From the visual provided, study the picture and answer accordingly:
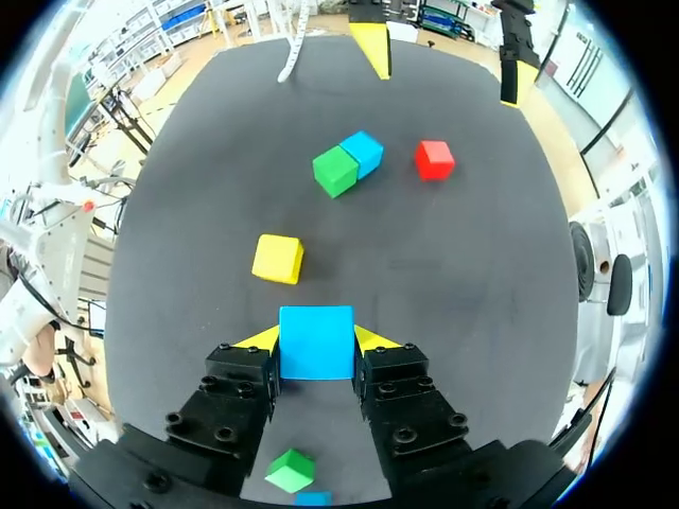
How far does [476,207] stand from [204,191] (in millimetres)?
303

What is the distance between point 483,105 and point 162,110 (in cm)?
240.0

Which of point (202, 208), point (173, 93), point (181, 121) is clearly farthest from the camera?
point (173, 93)

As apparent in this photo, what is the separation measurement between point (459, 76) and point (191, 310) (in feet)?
1.847

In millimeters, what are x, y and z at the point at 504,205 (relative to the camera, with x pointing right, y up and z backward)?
(217, 50, -203)

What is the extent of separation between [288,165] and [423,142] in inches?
5.63

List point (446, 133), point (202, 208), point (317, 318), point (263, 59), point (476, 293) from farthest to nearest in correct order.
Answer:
point (263, 59), point (446, 133), point (202, 208), point (476, 293), point (317, 318)

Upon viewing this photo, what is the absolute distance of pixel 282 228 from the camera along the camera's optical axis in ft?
0.668

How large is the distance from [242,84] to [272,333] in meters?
0.375

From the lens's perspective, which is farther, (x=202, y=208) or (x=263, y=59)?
(x=263, y=59)

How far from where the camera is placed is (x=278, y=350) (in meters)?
0.084

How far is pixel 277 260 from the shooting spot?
0.536ft

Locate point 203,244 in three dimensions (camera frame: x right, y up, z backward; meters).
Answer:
(-0.121, 0.002, -0.202)

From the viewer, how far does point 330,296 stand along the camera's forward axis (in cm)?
18.4

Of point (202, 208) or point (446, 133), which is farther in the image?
point (446, 133)

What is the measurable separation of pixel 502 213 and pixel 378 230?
16.2 centimetres

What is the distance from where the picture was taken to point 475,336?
0.544ft

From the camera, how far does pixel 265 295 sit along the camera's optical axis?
186mm

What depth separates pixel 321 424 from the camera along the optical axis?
150 millimetres

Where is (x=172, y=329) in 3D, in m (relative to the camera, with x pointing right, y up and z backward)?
(-0.153, -0.084, -0.177)

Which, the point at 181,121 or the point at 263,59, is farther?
the point at 263,59

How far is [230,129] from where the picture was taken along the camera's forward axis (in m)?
0.246

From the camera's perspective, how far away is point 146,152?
1.052 meters
